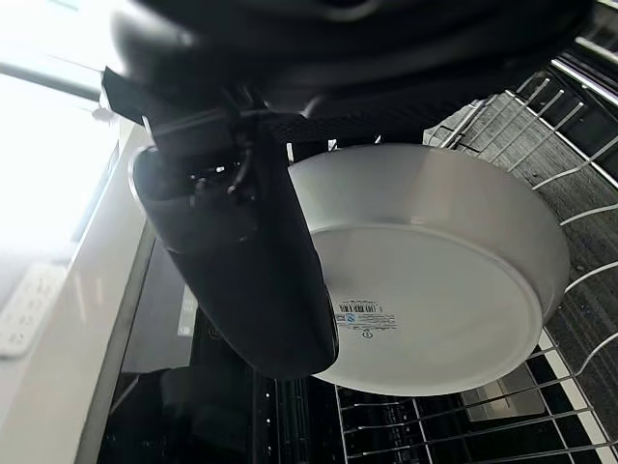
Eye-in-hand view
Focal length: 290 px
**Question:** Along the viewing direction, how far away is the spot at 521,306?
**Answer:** About 0.139 m.

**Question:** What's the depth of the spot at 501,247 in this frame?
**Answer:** About 0.120 m.

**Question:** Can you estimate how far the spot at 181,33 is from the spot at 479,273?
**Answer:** About 0.133 m.

